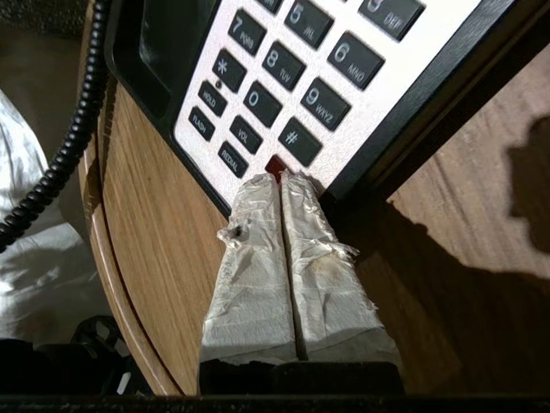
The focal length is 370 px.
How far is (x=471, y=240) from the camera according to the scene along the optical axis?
134 mm

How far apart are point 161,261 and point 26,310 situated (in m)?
0.391

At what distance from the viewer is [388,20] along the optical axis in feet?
0.320

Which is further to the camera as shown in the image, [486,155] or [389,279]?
[389,279]

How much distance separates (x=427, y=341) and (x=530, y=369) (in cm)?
3.2

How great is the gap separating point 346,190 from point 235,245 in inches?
1.73

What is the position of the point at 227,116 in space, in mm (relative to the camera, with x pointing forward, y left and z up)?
(142, 19, 35)

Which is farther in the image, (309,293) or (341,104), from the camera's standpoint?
(341,104)

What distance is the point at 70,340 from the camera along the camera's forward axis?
543mm

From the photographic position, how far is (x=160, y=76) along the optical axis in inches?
7.03

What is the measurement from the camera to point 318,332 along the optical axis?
7.6cm

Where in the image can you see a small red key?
[275, 166]

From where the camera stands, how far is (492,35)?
8.7cm

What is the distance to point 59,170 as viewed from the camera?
231mm

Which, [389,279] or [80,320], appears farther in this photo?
[80,320]

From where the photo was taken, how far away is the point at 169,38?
167 mm

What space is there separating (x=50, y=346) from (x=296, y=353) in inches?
19.56

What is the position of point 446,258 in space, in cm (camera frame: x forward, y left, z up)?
(13.9, -6.2, -1.9)
